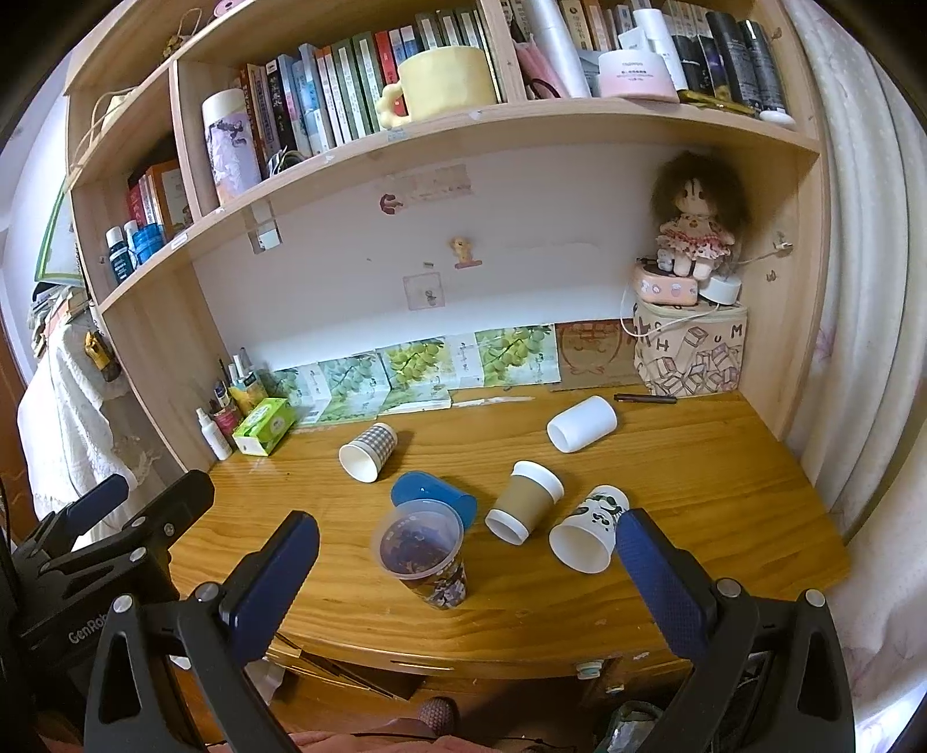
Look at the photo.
[request] Suppose scene points in front of the lens get negative z values. Which object's z is the maximum of the two, the panda-print cup at (x=587, y=535) or the checkered paper cup at (x=369, y=451)? Return JSON.
[reply] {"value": "the panda-print cup"}
[request] In image pixels, stepping by dx = x of the panda-print cup at (x=587, y=535) minus x of the checkered paper cup at (x=369, y=451) moves you which way, left or right? Return JSON.
[reply] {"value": "right"}
[request] A guess about which side of the checkered paper cup at (x=369, y=451) the brown-sleeved cup at (x=524, y=501) is on turned out incorrect. Which side was guessed, right or left? Return JSON.
[reply] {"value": "left"}
